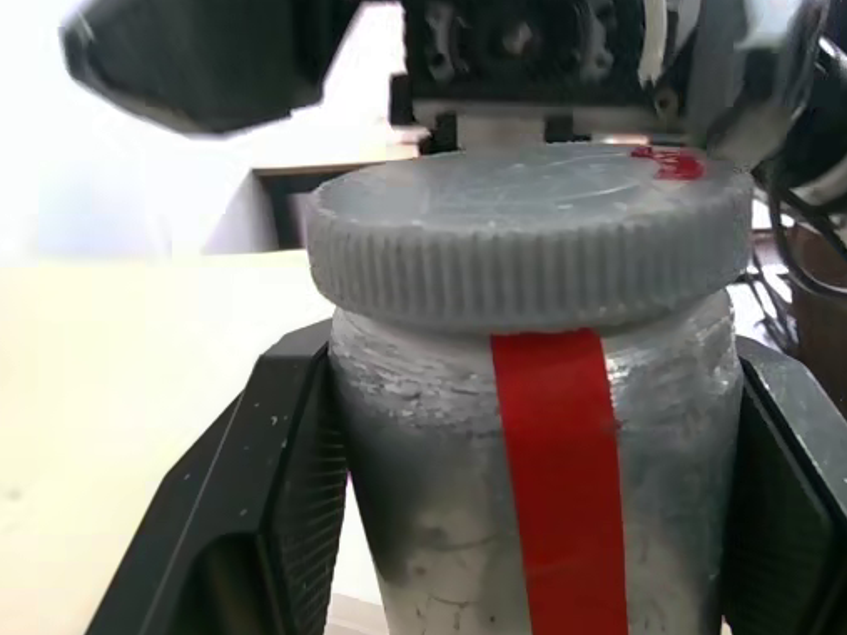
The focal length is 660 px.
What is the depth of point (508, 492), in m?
0.063
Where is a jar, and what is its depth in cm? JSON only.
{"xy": [533, 463], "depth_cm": 6.2}
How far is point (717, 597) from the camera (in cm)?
7.7
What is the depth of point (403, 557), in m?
0.074
